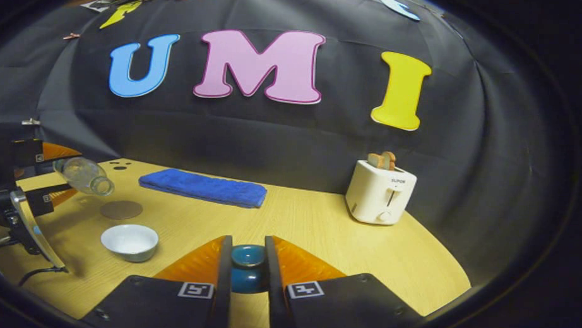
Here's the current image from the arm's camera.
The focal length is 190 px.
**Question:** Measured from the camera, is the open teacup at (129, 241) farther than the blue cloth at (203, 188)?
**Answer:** No.

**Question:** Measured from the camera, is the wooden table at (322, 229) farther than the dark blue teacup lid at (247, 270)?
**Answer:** Yes.

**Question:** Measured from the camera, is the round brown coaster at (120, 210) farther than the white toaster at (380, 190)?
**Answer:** No.

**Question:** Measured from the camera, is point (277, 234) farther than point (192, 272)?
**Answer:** Yes.

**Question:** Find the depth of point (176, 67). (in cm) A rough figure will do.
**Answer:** The distance from the camera to point (176, 67) comes out to 46 cm.

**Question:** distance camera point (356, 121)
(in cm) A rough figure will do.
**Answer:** The distance from the camera to point (356, 121) is 53 cm.

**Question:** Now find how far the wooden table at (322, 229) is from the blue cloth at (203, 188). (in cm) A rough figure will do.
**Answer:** The actual distance between the blue cloth at (203, 188) and the wooden table at (322, 229) is close to 31 cm.

